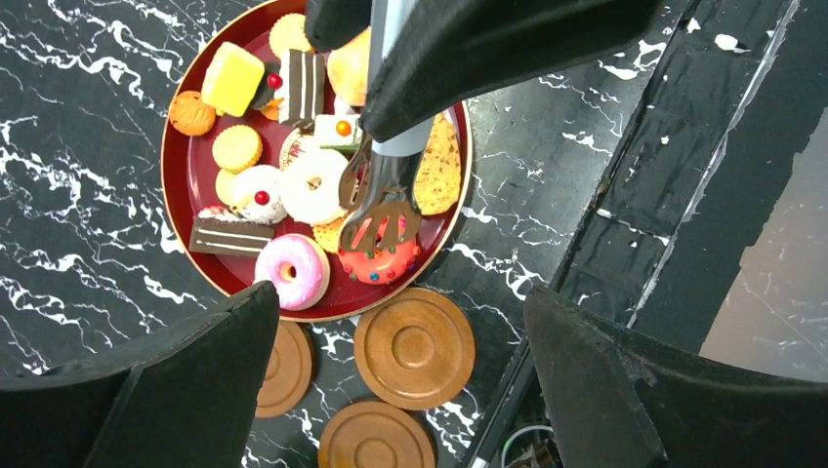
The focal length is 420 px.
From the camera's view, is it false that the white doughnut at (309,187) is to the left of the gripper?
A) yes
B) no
B) no
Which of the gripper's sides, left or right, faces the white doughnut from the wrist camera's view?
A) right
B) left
B) left
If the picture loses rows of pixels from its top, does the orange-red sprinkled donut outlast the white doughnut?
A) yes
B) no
A) yes
